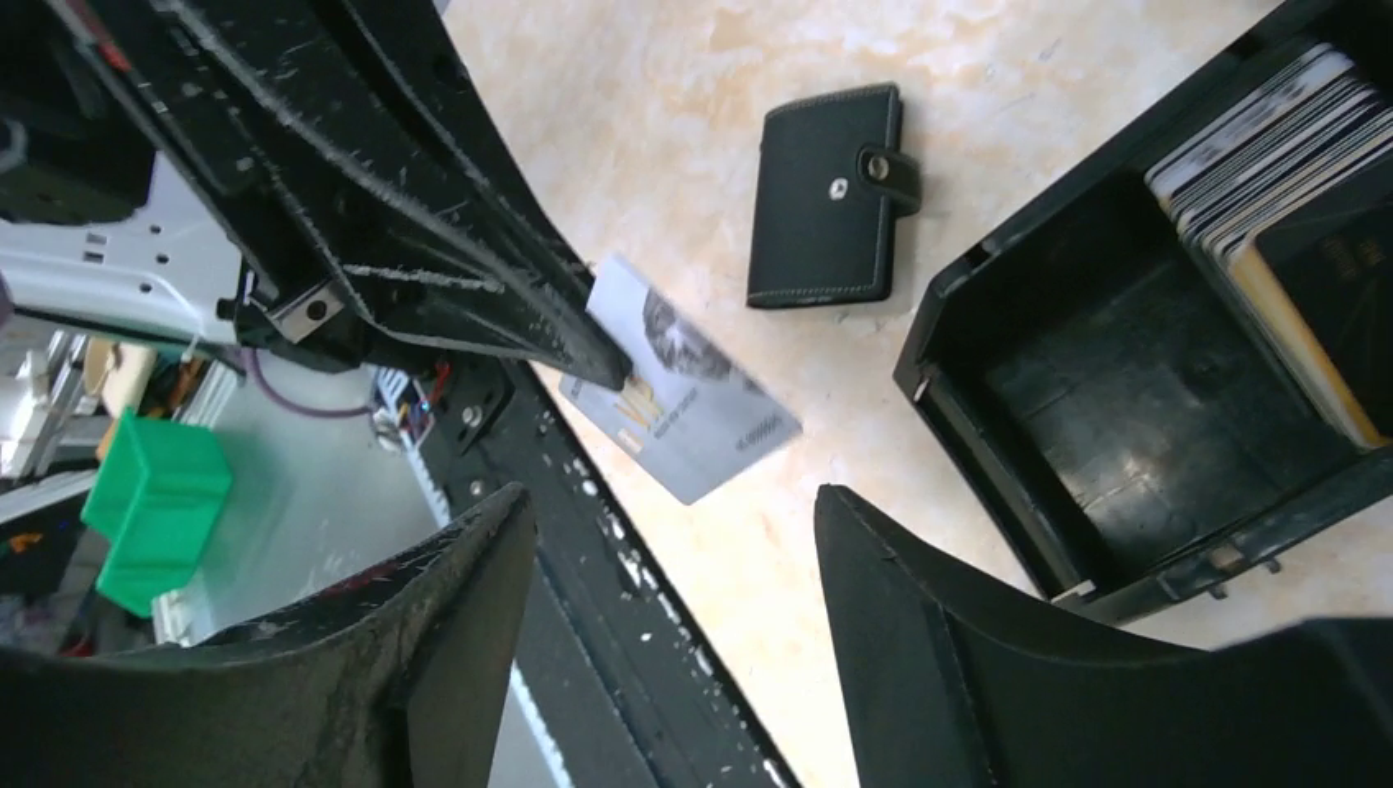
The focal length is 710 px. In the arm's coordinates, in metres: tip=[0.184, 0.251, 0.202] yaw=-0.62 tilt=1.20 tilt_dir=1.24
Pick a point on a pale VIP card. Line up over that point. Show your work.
Pale VIP card: pixel (694, 419)
Spot straight below the gripper: (950, 533)
Error right in the image ~ -0.006 m
Error up in the image ~ 0.019 m
Image right, in the arm's axes = (cos(yaw), sin(yaw)) = (cos(-0.62), sin(-0.62)) = (0.814, -0.581)
Image up, in the arm's axes = (-sin(yaw), cos(yaw)) = (0.581, 0.814)
Move = error right * image right + error up * image up = -0.006 * (0.814, -0.581) + 0.019 * (0.581, 0.814) = (0.006, 0.019) m
New position = tip + move = (0.184, 0.251) + (0.006, 0.019) = (0.190, 0.270) m
Distance to move = sqrt(0.006**2 + 0.019**2) = 0.01992 m
Lined up to begin with (within 0.02 m)? 0.01992 < 0.02, so yes
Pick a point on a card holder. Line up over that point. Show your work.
Card holder: pixel (838, 187)
Spot straight below the gripper: (950, 533)
Error right in the image ~ -0.031 m
Error up in the image ~ 0.161 m
Image right, in the arm's axes = (cos(yaw), sin(yaw)) = (cos(-0.62), sin(-0.62)) = (0.814, -0.581)
Image up, in the arm's axes = (-sin(yaw), cos(yaw)) = (0.581, 0.814)
Move = error right * image right + error up * image up = -0.031 * (0.814, -0.581) + 0.161 * (0.581, 0.814) = (0.068, 0.149) m
New position = tip + move = (0.184, 0.251) + (0.068, 0.149) = (0.252, 0.400) m
Distance to move = sqrt(0.068**2 + 0.149**2) = 0.164 m
Lined up to begin with (within 0.02 m)? 0.164 >= 0.02, so no
